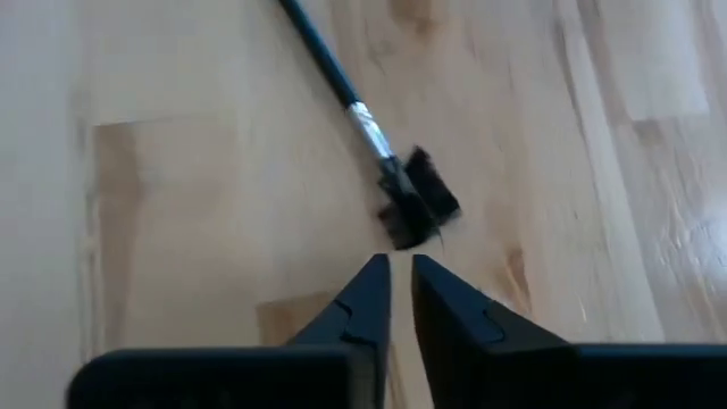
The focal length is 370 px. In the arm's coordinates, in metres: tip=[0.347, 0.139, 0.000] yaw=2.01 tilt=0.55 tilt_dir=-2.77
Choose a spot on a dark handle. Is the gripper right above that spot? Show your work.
Dark handle: at (329, 66)
Where the gripper would land: (401, 267)
Gap right in the picture ≈ -0.024 m
Gap up in the picture ≈ 0.069 m
Picture right, in the arm's axes = (cos(yaw), sin(yaw)) = (cos(2.01), sin(2.01)) = (-0.425, 0.905)
Picture up, in the arm's axes = (-sin(yaw), cos(yaw)) = (-0.905, -0.425)
Move = gap right × picture right + gap up × picture up = -0.024 × (-0.425, 0.905) + 0.069 × (-0.905, -0.425) = (-0.052, -0.051) m
Goal = tip + move = (0.347, 0.139) + (-0.052, -0.051) = (0.295, 0.088) m
Distance to move = √((-0.052)² + (-0.051)²) = 0.073 m
Lined up (within 0.02 m)? 0.073 ≥ 0.02, so no
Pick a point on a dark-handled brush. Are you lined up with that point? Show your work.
Dark-handled brush: at (425, 206)
Where the gripper would land: (401, 267)
Gap right in the picture ≈ 0.008 m
Gap up in the picture ≈ 0.019 m
Picture right, in the arm's axes = (cos(yaw), sin(yaw)) = (cos(2.01), sin(2.01)) = (-0.425, 0.905)
Picture up, in the arm's axes = (-sin(yaw), cos(yaw)) = (-0.905, -0.425)
Move = gap right × picture right + gap up × picture up = 0.008 × (-0.425, 0.905) + 0.019 × (-0.905, -0.425) = (-0.021, -0.001) m
Goal = tip + move = (0.347, 0.139) + (-0.021, -0.001) = (0.326, 0.138) m
Distance to move = √((-0.021)² + (-0.001)²) = 0.021 m
Lined up (within 0.02 m)? 0.021 ≥ 0.02, so no
